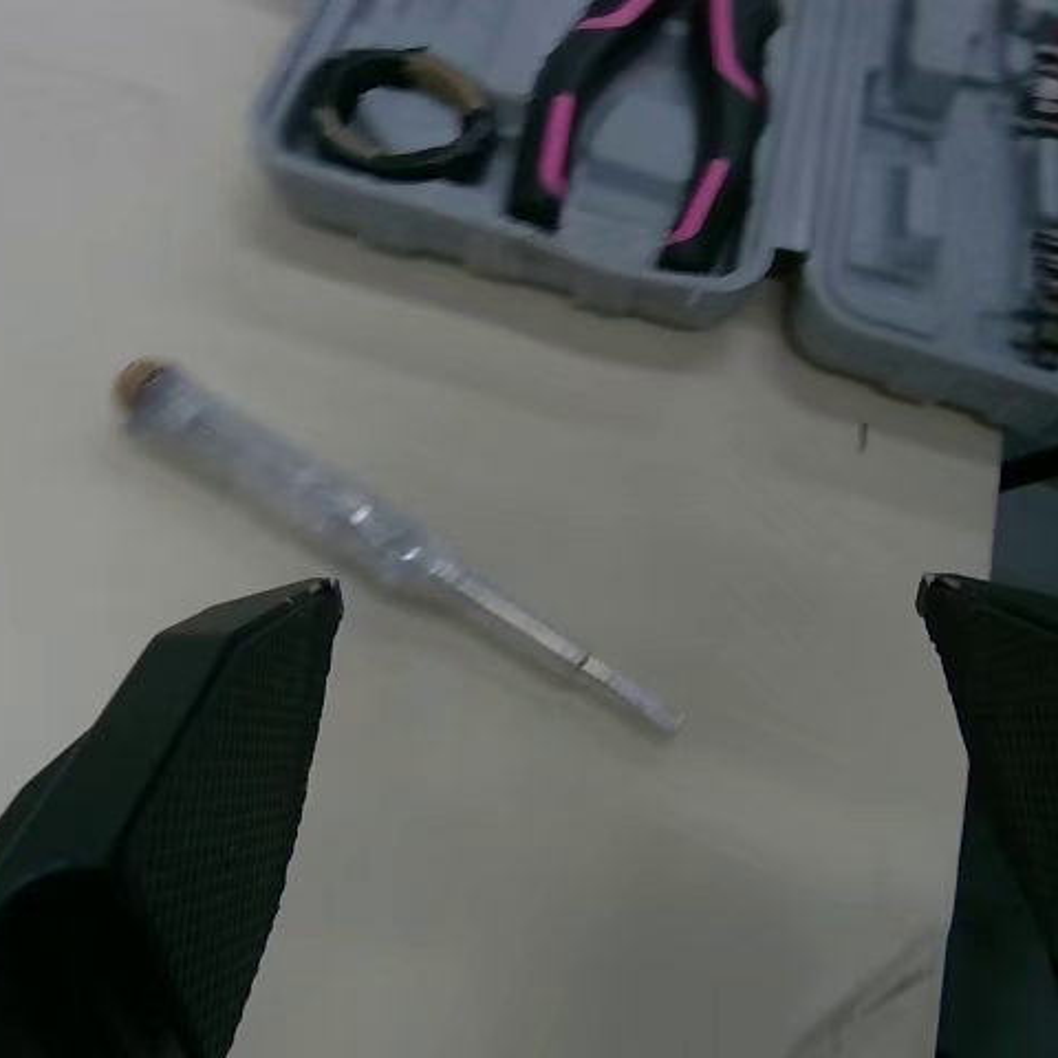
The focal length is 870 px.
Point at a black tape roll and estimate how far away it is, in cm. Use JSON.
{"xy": [320, 115], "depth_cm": 19.7}
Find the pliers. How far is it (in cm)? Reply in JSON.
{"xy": [732, 31], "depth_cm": 22.5}
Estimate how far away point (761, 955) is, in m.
0.16
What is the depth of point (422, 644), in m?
0.17
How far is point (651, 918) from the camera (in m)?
0.16
